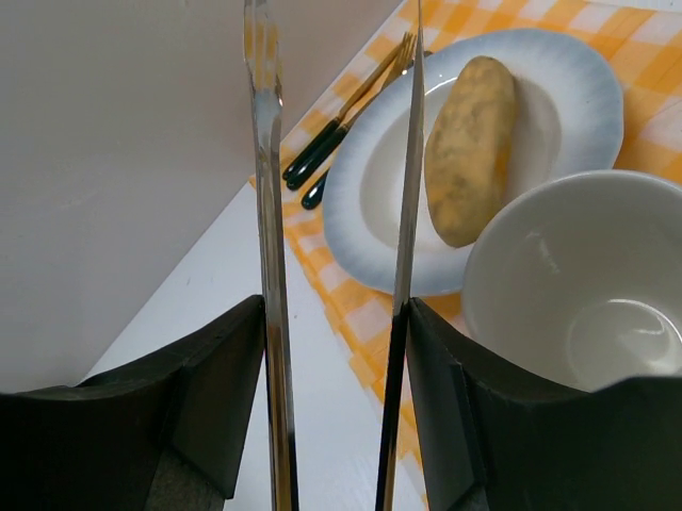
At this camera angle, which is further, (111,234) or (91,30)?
(111,234)

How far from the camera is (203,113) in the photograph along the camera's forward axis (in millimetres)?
453

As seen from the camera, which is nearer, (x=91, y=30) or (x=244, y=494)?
(x=244, y=494)

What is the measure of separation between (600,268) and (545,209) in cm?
4.6

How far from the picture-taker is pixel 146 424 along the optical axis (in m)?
0.064

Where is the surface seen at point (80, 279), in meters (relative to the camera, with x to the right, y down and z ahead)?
(-0.323, 0.032, 0.496)

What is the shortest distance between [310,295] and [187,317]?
0.615 feet

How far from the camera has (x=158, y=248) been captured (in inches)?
20.27

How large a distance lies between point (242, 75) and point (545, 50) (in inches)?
12.15

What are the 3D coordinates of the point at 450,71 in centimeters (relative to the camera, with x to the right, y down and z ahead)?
(7.7, -13.9, 32.0)

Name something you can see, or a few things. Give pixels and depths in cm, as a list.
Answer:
- plate (581, 66): 24.5 cm

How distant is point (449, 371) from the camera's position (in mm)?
82

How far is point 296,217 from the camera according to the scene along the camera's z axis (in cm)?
40.2

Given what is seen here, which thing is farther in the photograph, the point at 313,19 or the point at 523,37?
the point at 313,19

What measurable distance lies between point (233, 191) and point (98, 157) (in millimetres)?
147

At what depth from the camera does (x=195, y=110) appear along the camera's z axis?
44.8cm

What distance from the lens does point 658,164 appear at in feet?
0.730

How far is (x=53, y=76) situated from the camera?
14.99 inches
